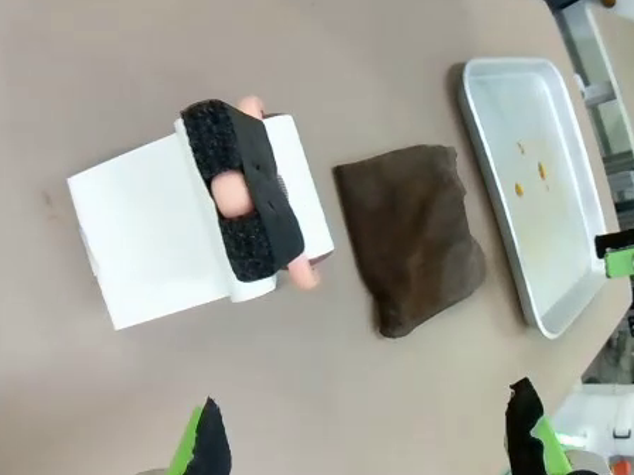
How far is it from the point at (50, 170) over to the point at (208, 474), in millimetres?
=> 256mm.
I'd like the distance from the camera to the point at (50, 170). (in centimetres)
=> 29.9cm.
